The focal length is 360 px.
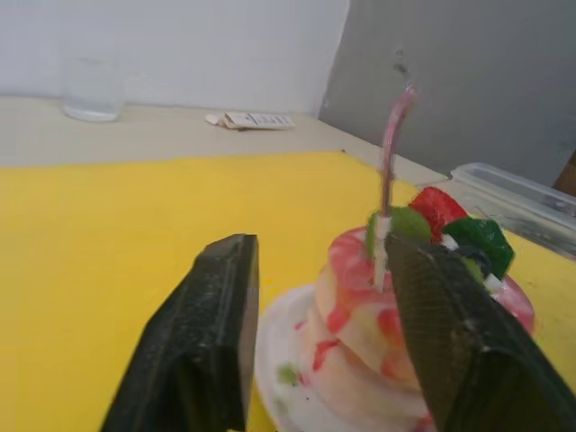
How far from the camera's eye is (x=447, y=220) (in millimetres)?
139

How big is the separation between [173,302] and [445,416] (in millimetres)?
55

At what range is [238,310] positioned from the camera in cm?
6.2

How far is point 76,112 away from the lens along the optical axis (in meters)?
0.465

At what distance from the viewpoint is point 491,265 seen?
0.126m

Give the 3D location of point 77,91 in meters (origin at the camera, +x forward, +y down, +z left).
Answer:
(0.458, -0.165, 0.277)

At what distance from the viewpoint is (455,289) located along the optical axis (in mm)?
66

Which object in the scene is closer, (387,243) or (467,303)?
(467,303)

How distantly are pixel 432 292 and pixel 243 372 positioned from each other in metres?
0.039

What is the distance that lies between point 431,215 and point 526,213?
362 mm

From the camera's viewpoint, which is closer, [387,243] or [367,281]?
[387,243]

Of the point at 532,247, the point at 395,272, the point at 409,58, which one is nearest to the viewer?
the point at 395,272

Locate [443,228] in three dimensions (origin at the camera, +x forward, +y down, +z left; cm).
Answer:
(13.6, 0.4, -5.9)

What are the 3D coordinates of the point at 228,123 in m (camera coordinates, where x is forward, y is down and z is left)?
(0.598, -0.158, 0.104)

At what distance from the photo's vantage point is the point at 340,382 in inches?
5.25

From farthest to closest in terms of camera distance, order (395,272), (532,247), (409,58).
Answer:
(409,58)
(532,247)
(395,272)

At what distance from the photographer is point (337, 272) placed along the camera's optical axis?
0.137 meters

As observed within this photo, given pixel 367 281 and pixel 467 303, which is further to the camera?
pixel 367 281

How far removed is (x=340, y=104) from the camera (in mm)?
886

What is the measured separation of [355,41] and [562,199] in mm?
556

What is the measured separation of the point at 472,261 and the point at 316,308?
0.066 meters

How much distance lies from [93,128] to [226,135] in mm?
190

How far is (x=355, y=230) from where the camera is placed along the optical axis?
0.497 ft
